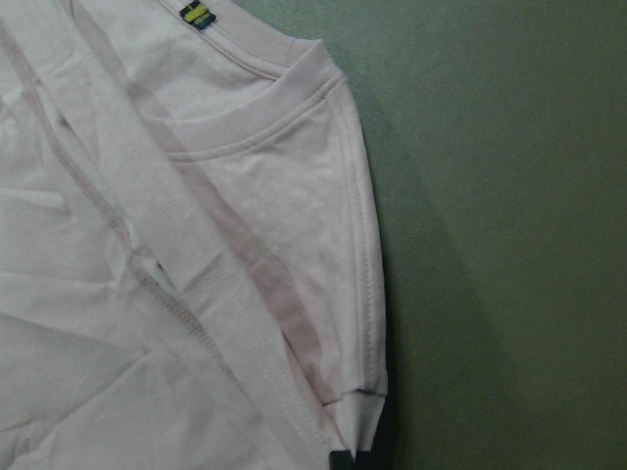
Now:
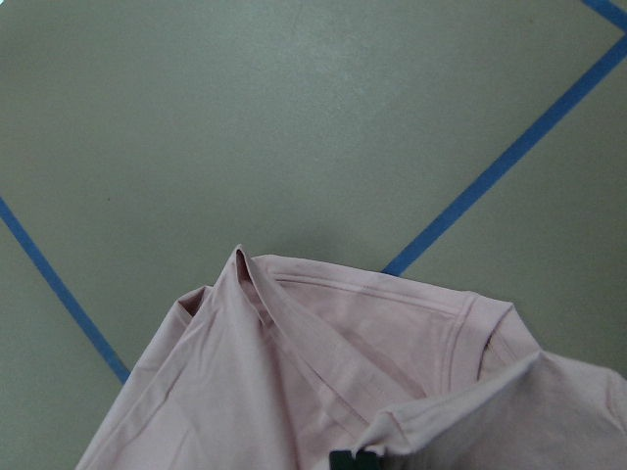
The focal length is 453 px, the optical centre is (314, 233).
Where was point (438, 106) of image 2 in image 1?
out of view
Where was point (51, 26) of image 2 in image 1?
out of view
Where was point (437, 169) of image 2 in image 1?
out of view
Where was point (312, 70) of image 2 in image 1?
out of view
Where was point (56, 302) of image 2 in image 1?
out of view
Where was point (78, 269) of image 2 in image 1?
out of view
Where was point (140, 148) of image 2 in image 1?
out of view
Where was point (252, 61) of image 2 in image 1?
out of view
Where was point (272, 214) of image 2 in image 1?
out of view
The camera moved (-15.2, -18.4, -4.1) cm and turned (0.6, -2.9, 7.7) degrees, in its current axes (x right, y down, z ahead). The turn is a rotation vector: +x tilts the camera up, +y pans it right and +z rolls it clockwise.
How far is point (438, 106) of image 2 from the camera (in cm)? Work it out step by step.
Match in image 1: out of view, so can't triangulate
Estimated depth ≈ 29.6 cm
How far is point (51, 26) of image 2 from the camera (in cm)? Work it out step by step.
Match in image 1: out of view, so can't triangulate
Estimated depth ≈ 38.1 cm
